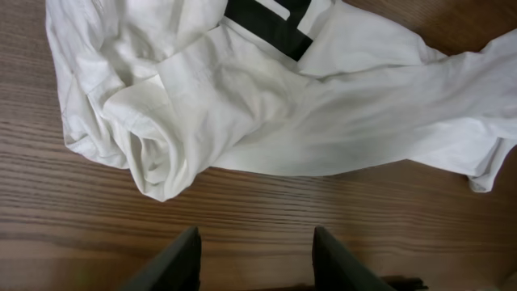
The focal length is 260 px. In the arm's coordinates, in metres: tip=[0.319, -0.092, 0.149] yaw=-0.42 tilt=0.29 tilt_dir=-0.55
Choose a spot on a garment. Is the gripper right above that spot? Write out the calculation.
Garment: pixel (189, 97)
Spot straight below the gripper: (215, 125)
Error right in the image: about -0.016 m
Error up in the image: about 0.024 m
Image right, in the arm's axes = (cos(yaw), sin(yaw)) = (cos(-0.42), sin(-0.42)) = (0.913, -0.408)
Image up, in the arm's axes = (-sin(yaw), cos(yaw)) = (0.408, 0.913)
Move = error right * image right + error up * image up = -0.016 * (0.913, -0.408) + 0.024 * (0.408, 0.913) = (-0.005, 0.028) m
Goal = tip + move = (0.319, -0.092) + (-0.005, 0.028) = (0.314, -0.064) m
Distance to move = sqrt((-0.005)^2 + 0.028^2) = 0.028 m
Lined up (within 0.02 m)? 0.028 >= 0.02, so no
